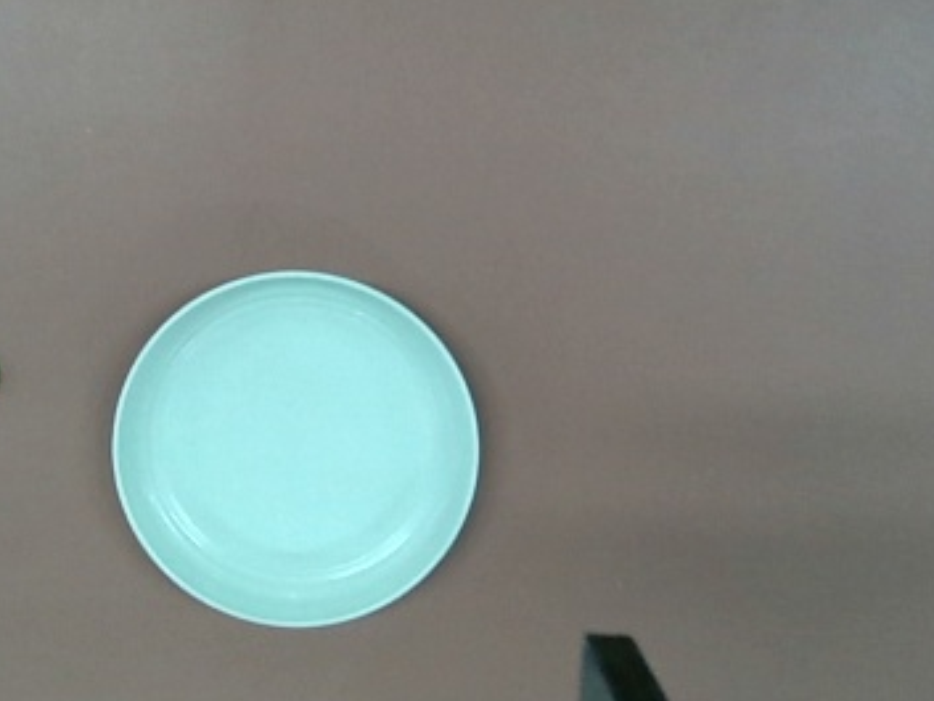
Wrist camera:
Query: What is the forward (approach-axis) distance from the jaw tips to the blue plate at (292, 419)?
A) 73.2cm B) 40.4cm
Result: B)
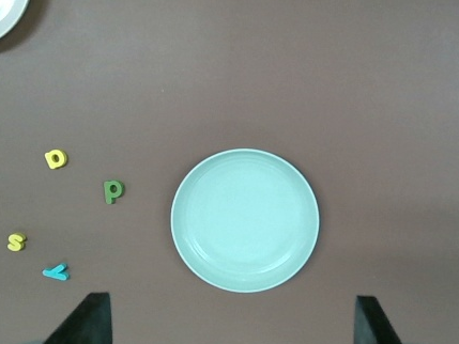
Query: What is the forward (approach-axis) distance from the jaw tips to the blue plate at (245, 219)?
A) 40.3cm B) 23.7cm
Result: A)
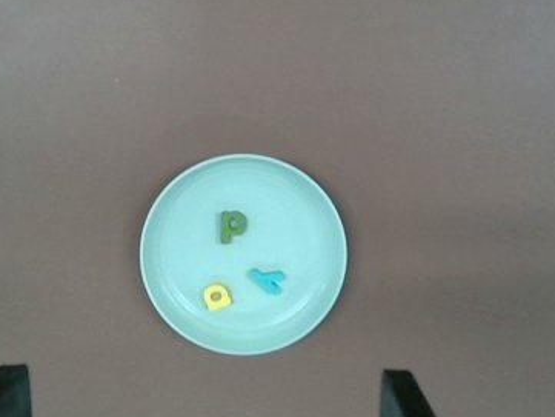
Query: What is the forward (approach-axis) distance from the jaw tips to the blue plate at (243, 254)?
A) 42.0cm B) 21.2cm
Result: A)
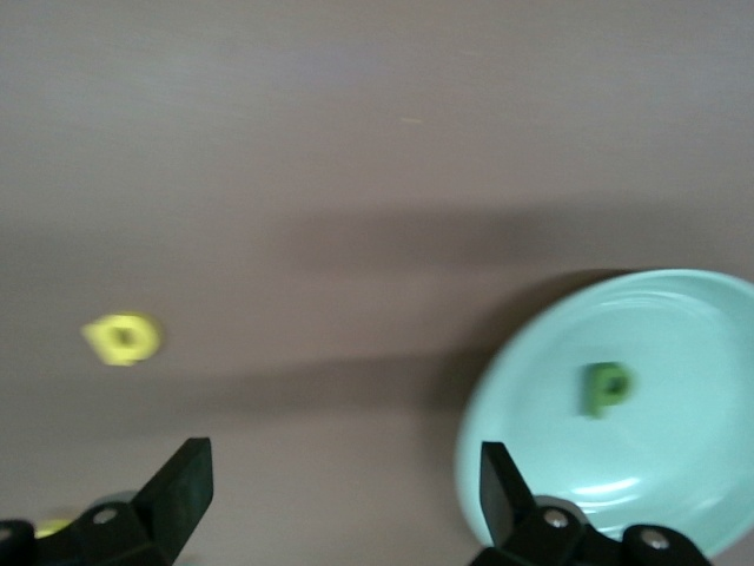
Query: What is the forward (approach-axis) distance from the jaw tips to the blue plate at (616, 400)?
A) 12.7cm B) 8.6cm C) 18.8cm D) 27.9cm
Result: B)
